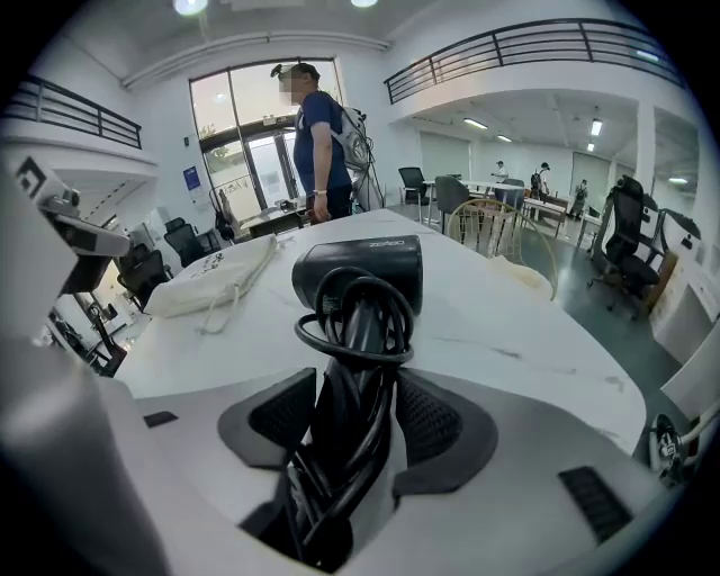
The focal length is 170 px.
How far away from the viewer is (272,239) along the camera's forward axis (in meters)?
0.405

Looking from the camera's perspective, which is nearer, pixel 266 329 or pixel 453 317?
pixel 453 317

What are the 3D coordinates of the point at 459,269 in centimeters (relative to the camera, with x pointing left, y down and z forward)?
(-13.9, -2.0, 20.8)

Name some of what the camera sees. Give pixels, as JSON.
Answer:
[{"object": "hair dryer", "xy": [358, 267]}]

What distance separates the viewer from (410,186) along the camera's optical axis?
2.406 m

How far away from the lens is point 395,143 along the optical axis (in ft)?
13.141

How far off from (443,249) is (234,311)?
344 mm

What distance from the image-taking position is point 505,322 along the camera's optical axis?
12.8cm

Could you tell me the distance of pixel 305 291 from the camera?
0.151 meters

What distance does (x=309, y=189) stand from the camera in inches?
36.77

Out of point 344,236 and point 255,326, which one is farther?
point 344,236

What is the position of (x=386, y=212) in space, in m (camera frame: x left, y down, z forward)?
(-0.098, -0.235, 0.524)

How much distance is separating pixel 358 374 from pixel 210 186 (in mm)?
4625

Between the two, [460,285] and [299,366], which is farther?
[460,285]

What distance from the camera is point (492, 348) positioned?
0.113 metres

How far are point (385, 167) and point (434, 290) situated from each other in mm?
5266

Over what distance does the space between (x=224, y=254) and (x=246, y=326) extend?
0.950 ft

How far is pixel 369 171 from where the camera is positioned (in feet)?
3.165
